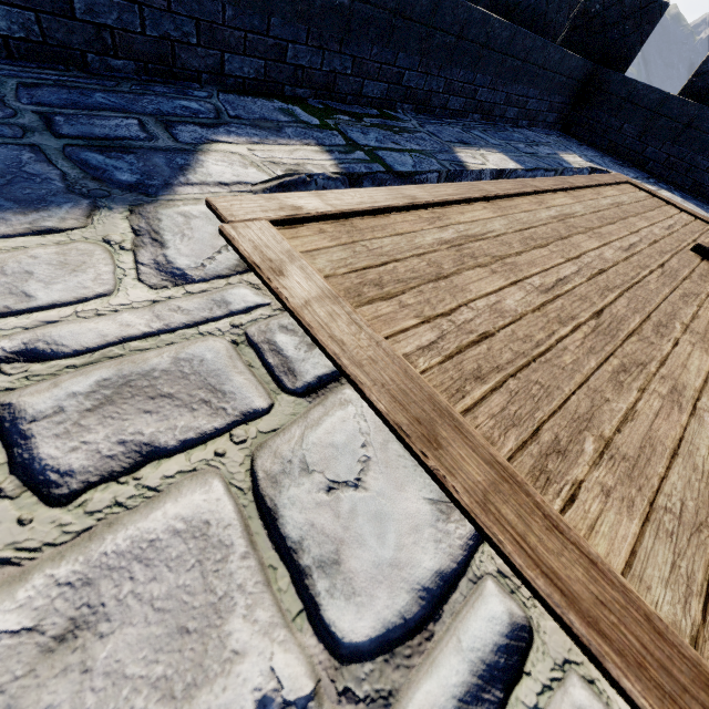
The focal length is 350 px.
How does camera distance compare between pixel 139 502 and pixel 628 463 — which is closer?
pixel 139 502

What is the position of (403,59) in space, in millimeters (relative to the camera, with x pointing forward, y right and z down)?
(3693, 514, -3076)

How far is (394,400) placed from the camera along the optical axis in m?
1.06

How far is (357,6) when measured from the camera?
10.0ft

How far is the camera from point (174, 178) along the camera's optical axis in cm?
166

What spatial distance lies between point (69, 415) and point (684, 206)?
668cm

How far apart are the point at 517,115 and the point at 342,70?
146 inches

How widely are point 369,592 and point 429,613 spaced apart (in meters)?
0.13

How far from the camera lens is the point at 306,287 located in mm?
1312

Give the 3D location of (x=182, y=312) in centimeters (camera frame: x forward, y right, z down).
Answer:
(111, -54, -13)

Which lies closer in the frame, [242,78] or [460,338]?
[460,338]

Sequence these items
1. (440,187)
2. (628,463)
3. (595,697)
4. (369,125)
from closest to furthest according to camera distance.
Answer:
(595,697) → (628,463) → (440,187) → (369,125)

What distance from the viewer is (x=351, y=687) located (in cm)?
63

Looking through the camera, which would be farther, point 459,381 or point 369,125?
point 369,125

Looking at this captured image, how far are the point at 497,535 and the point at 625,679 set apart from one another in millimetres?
333

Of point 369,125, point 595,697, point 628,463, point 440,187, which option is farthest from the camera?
point 369,125

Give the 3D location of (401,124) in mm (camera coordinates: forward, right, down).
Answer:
(3637, 483, -2358)

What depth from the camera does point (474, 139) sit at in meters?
4.14

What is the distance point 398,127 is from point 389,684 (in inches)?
159

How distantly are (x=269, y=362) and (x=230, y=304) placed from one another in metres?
0.28

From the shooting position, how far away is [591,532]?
3.22ft

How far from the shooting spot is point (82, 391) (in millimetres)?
856

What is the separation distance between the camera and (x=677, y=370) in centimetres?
173
